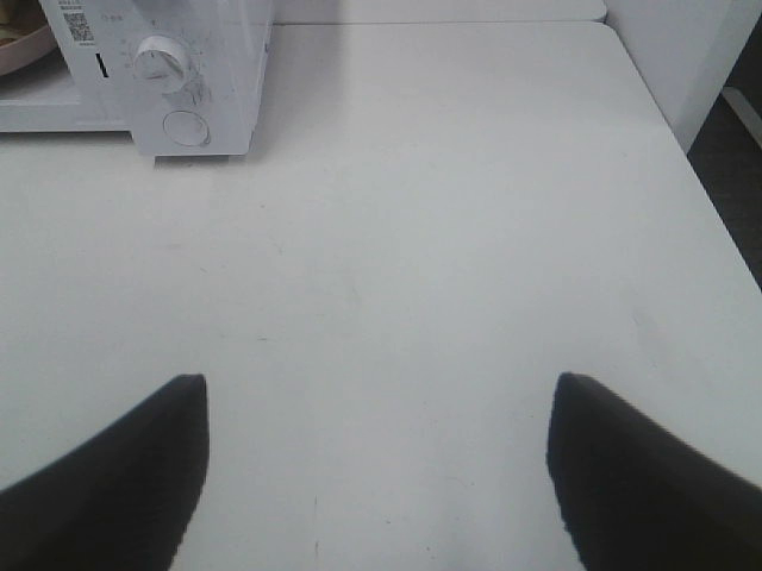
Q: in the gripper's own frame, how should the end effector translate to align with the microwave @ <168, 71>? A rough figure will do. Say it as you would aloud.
left by one hundred forty-five millimetres, then up by forty-seven millimetres
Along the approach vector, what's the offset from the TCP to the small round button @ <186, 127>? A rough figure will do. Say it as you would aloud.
three hundred ninety-eight millimetres
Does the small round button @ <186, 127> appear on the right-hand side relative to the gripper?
no
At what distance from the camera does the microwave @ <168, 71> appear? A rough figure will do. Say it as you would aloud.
four hundred thirty millimetres
